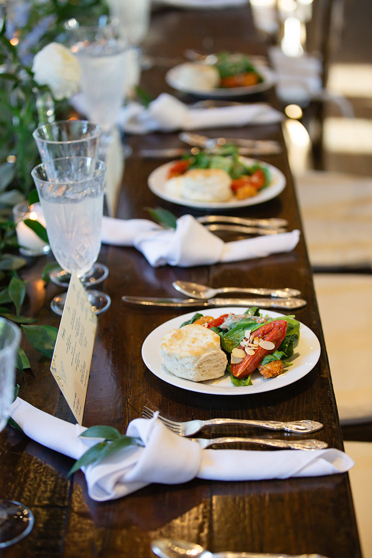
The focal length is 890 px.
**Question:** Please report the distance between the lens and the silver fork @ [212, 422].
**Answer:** The silver fork @ [212, 422] sits about 0.909 m away.

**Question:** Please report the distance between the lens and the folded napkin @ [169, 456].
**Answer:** The folded napkin @ [169, 456] sits about 0.850 m away.

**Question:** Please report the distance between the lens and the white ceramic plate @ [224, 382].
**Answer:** The white ceramic plate @ [224, 382] sits about 0.956 m away.

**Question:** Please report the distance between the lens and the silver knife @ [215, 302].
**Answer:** The silver knife @ [215, 302] sits about 1.119 m away.

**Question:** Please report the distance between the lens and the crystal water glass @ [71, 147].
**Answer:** The crystal water glass @ [71, 147] sits about 1.171 m away.

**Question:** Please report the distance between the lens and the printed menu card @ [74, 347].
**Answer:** The printed menu card @ [74, 347] sits about 0.971 m away.

